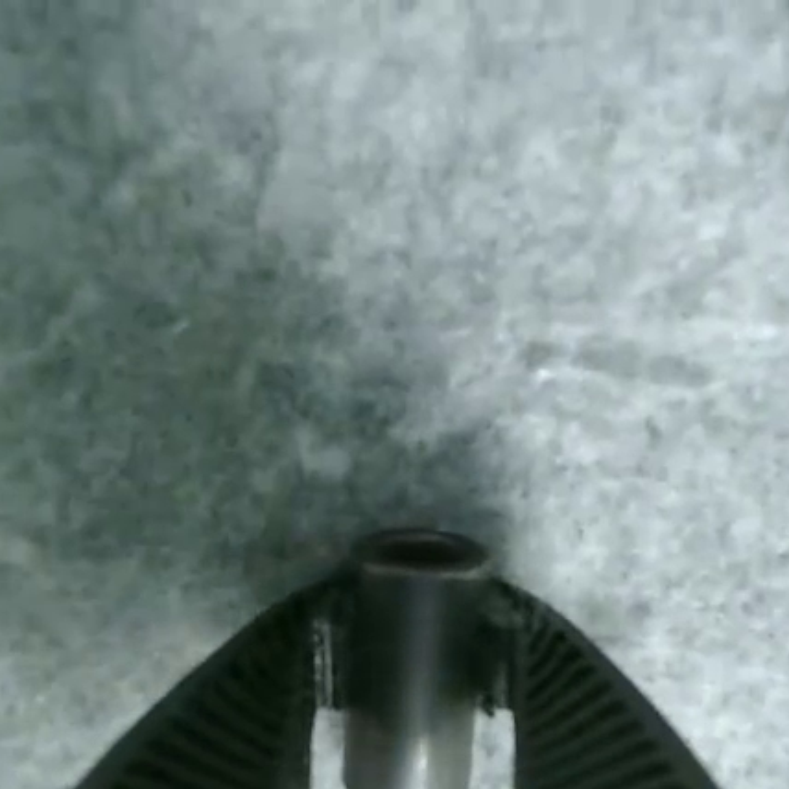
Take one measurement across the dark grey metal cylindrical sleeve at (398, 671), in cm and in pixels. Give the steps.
Physical span ≈ 1.7 cm
Edge pixels: (347, 668), (477, 677)
Apparent span = sqrt((477 - 347)^2 + (677 - 668)^2) = 130 px
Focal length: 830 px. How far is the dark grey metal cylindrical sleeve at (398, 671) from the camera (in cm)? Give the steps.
Distance = focal length * physical span / apparent span = 830 * 1.7 / 130 = 10.9 cm
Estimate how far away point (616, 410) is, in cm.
11.7
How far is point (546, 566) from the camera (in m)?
0.119
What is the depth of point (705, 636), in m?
0.122
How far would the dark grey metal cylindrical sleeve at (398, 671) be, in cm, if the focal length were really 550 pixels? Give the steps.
Distance = focal length * physical span / apparent span = 550 * 1.7 / 130 = 7.2 cm
